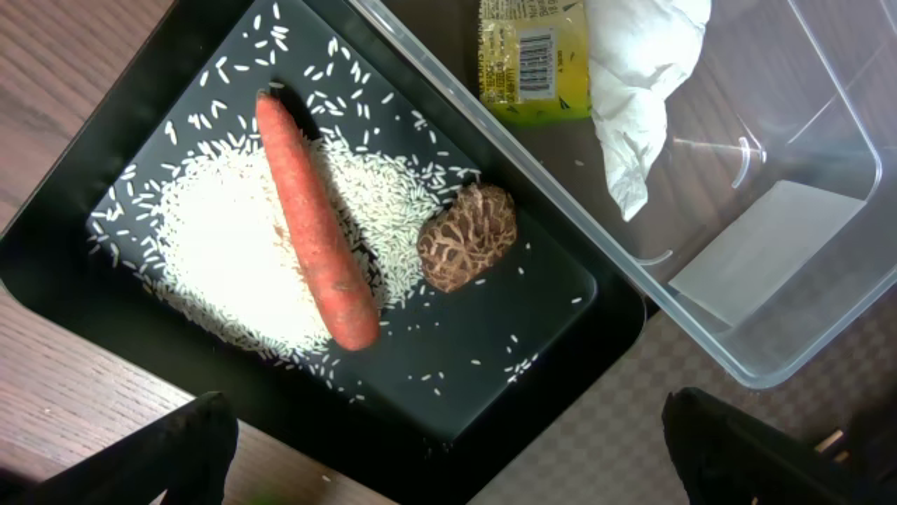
Operator: Tell me whether the carrot at [338, 286] is left or right of the end effector.
Robot: Relative to the end effector, the carrot at [338, 286] falls on the left.
Operator: Tell me whether the black tray at [422, 443] is left or right of the end effector.
Robot: Relative to the end effector, the black tray at [422, 443] falls on the left.
Operator: Tell me whether the white napkin at [646, 32] is left or right of the end effector.
Robot: Relative to the end effector, the white napkin at [646, 32] falls on the right.
